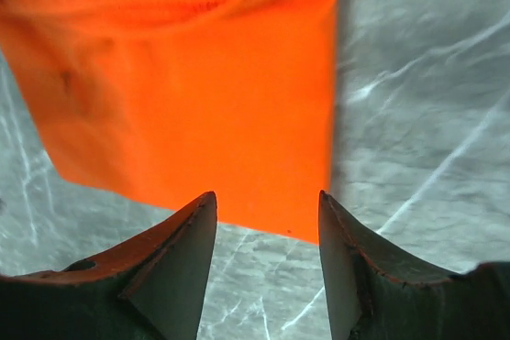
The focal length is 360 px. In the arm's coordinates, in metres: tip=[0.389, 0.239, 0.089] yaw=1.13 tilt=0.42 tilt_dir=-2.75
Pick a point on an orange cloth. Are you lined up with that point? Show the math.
Orange cloth: pixel (171, 60)
Where the gripper would land: (304, 131)
Offset right in the picture: about -0.071 m
Offset up in the picture: about 0.035 m
Picture right, in the arm's axes = (cos(yaw), sin(yaw)) = (cos(1.13), sin(1.13)) = (0.427, 0.904)
Picture up, in the arm's axes = (-sin(yaw), cos(yaw)) = (-0.904, 0.427)
Move = offset right * picture right + offset up * picture up = -0.071 * (0.427, 0.904) + 0.035 * (-0.904, 0.427) = (-0.062, -0.049) m
Goal = tip + move = (0.389, 0.239) + (-0.062, -0.049) = (0.327, 0.190) m
Distance to move = sqrt((-0.062)^2 + (-0.049)^2) = 0.079 m
Lined up (within 0.02 m)? 0.079 >= 0.02, so no
